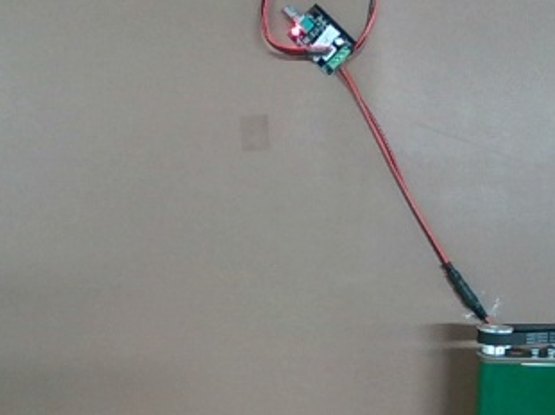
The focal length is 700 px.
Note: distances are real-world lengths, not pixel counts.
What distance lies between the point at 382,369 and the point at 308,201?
163mm

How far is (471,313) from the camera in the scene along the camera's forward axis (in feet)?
1.995

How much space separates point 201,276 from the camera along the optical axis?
0.594 meters

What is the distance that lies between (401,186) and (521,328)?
15.4 centimetres

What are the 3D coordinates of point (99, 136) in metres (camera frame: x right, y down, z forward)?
(-0.149, -0.058, 0.585)

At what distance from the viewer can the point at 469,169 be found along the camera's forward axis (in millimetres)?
603

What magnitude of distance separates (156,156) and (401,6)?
0.242 meters

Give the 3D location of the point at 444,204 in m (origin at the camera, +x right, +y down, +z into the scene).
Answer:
(0.145, -0.002, 0.603)

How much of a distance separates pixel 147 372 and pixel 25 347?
0.106m

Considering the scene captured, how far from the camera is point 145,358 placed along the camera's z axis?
23.39 inches

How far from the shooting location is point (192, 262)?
0.593m

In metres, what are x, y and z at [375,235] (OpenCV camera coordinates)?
(0.084, 0.025, 0.601)

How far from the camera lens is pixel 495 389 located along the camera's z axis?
54.4 centimetres

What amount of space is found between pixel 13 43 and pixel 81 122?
0.273 ft

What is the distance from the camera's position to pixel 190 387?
597mm

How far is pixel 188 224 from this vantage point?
0.592 m

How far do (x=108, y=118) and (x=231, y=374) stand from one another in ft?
0.795

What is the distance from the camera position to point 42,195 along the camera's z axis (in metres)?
0.584
